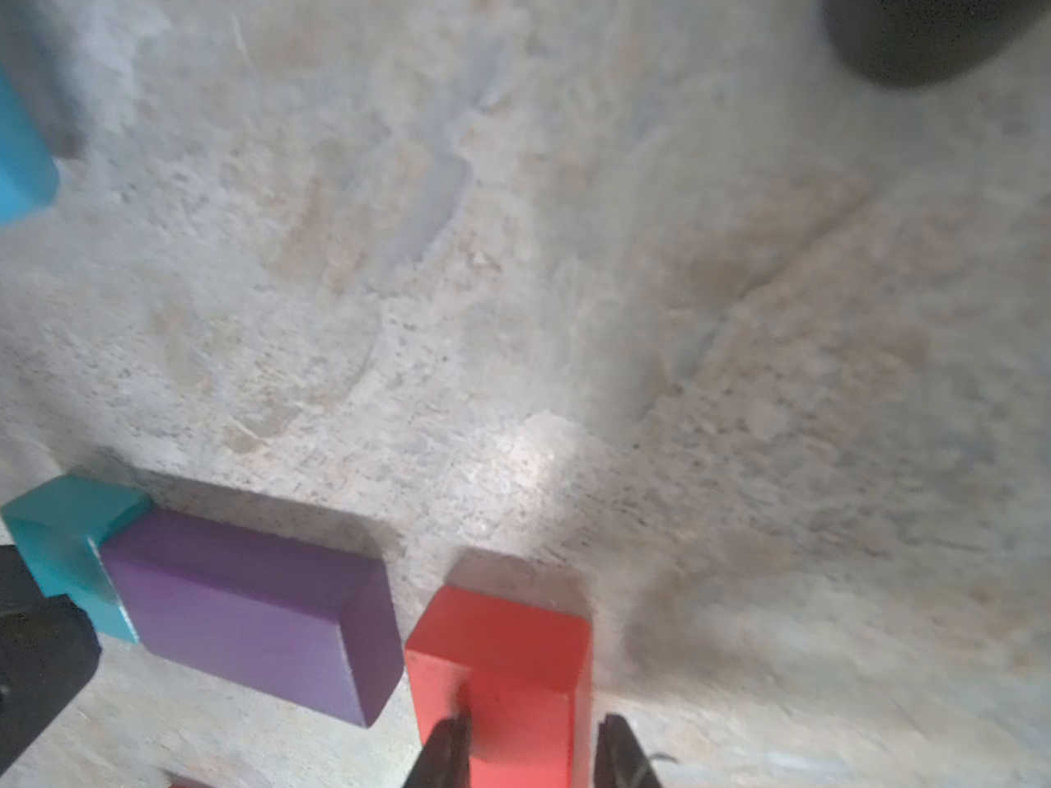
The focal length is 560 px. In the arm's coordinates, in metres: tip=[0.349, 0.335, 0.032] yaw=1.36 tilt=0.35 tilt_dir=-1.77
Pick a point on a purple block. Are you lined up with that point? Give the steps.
Purple block: at (249, 612)
Going straight down, the gripper lands at: (534, 736)
Offset right in the picture ≈ -0.055 m
Offset up in the picture ≈ 0.012 m
Picture right, in the arm's axes = (cos(yaw), sin(yaw)) = (cos(1.36), sin(1.36)) = (0.209, 0.978)
Picture up, in the arm's axes = (-sin(yaw), cos(yaw)) = (-0.978, 0.209)
Move = offset right · picture right + offset up · picture up = -0.055 · (0.209, 0.978) + 0.012 · (-0.978, 0.209) = (-0.023, -0.051) m
Target = tip + move = (0.349, 0.335) + (-0.023, -0.051) = (0.326, 0.284) m
Length of the move = √((-0.023)² + (-0.051)²) = 0.056 m
Lined up (within 0.02 m)? 0.056 ≥ 0.02, so no
